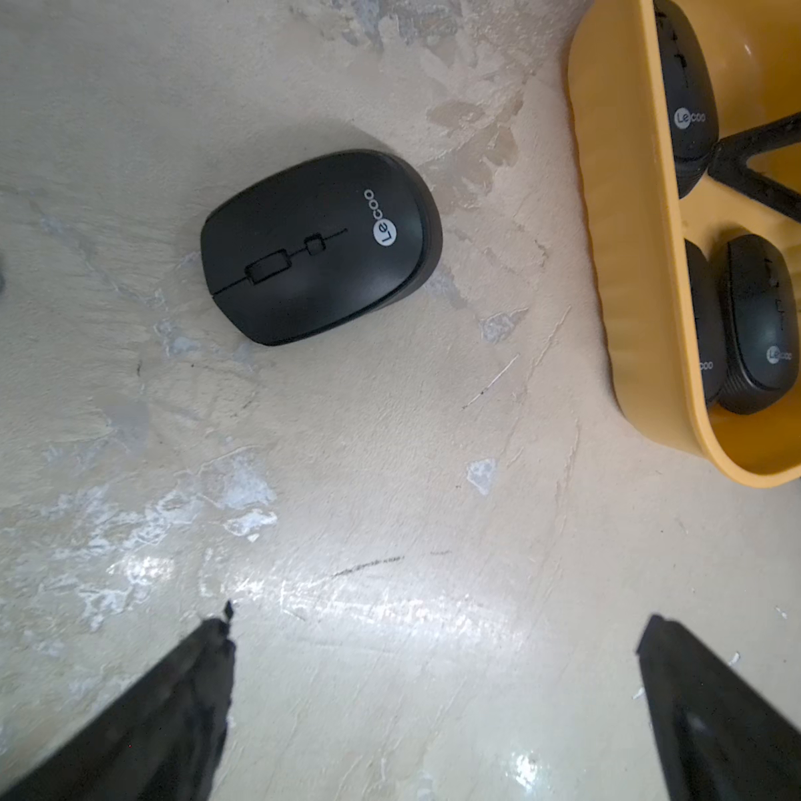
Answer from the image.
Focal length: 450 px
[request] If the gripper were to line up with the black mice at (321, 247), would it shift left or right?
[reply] left
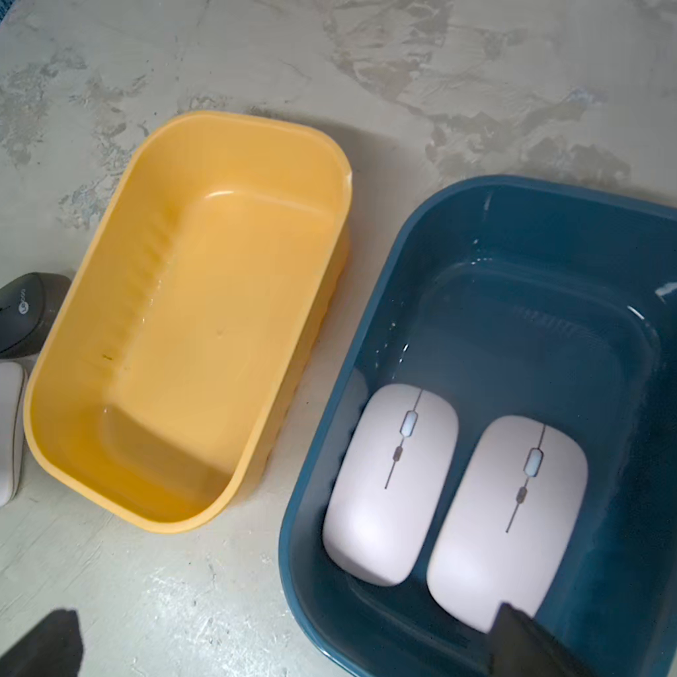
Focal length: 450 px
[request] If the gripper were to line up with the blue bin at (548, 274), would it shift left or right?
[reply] right
